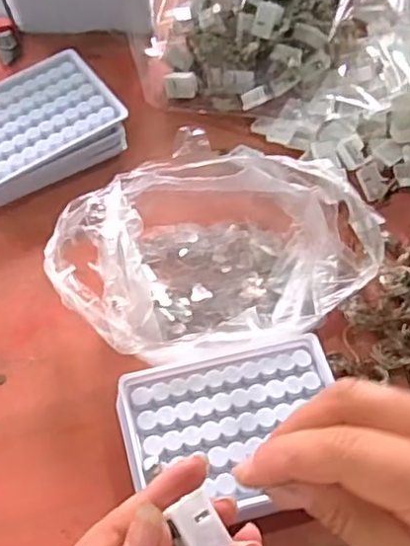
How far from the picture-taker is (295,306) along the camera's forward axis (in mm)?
438

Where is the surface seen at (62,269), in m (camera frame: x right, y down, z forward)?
(-0.096, -0.002, 0.424)

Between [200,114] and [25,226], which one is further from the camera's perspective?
[200,114]

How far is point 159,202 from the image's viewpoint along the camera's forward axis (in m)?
0.495

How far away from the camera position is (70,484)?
0.385 m

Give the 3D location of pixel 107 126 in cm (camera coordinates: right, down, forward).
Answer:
(-7.8, -11.6, 50.5)

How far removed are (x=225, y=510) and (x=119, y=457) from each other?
0.141m

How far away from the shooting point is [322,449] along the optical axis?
21.2 cm

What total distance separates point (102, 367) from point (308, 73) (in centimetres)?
31.4

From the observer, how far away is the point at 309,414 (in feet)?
0.764

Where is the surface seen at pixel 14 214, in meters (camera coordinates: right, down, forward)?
(-0.151, -0.046, 0.496)

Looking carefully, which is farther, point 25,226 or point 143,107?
point 143,107

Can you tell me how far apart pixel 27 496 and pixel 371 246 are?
0.277 metres

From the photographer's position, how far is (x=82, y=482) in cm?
38.6

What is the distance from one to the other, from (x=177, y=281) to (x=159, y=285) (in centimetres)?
1.4

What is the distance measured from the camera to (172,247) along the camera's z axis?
478mm

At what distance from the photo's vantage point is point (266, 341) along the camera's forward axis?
0.407 metres

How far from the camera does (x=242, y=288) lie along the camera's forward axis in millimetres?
464

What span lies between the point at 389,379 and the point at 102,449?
197mm

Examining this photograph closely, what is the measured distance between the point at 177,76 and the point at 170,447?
1.066 feet
